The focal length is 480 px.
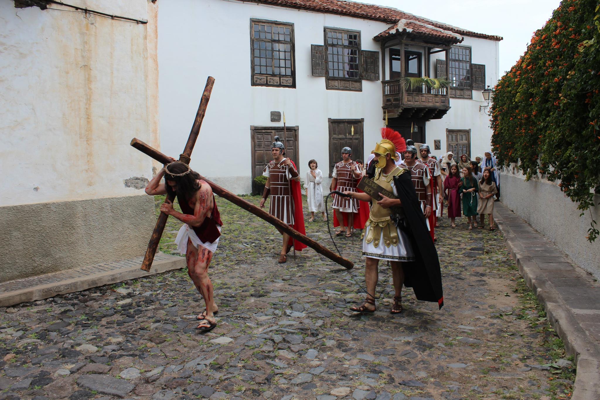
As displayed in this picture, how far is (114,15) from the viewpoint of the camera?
6.84 m

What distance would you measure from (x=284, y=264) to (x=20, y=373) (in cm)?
437

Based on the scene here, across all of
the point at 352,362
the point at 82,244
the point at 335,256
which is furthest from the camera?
the point at 82,244

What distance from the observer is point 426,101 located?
827 inches

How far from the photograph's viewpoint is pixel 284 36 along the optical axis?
1830 cm

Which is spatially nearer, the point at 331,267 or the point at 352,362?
the point at 352,362

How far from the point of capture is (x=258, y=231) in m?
10.6

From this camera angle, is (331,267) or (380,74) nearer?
(331,267)

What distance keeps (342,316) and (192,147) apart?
2.35m

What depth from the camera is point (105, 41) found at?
6.77 m

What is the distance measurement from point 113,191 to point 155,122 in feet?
10.3

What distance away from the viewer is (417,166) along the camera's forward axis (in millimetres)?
8461

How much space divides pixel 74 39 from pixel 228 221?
5.88 meters

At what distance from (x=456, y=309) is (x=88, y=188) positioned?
5047 millimetres

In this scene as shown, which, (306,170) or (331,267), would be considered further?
(306,170)

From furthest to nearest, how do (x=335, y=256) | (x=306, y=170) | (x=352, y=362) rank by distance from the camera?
1. (x=306, y=170)
2. (x=335, y=256)
3. (x=352, y=362)

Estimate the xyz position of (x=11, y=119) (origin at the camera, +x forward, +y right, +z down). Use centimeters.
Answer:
(589, -354, -99)

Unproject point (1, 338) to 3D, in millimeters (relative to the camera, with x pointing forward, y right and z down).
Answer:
(4410, -2744, 1276)

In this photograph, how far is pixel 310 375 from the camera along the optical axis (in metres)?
3.75

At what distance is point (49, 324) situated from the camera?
4.81 meters

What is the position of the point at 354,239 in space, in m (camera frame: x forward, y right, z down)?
(9.92, 1.12, 0.81)

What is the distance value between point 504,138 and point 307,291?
907cm

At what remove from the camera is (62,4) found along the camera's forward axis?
630 cm
